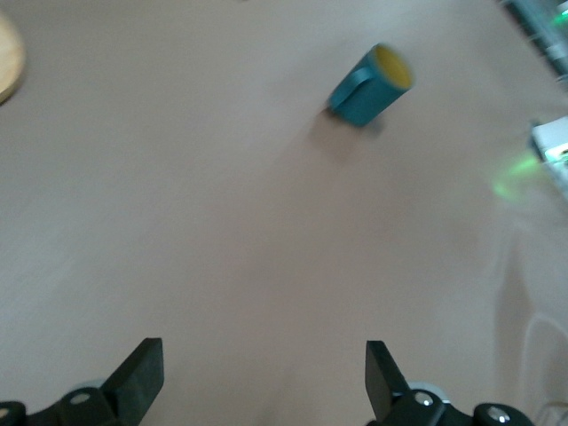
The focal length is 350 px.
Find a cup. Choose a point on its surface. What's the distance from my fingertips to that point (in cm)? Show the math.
Where the fingertips would meet: pixel (265, 347), depth ~ 16.4 cm
Cup: pixel (382, 75), depth ~ 46.1 cm
Ahead = object depth - fingertip depth = 46.1 - 16.4 = 29.7 cm
Right of the fingertips ~ 13.9 cm
Down from the fingertips ~ -25.2 cm
Distance = sqrt(ahead**2 + right**2 + down**2) = sqrt(29.7**2 + 13.9**2 + (-25.2)**2) = 41.4 cm
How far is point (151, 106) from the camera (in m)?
0.367
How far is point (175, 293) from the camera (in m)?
0.305
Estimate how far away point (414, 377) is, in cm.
41.3
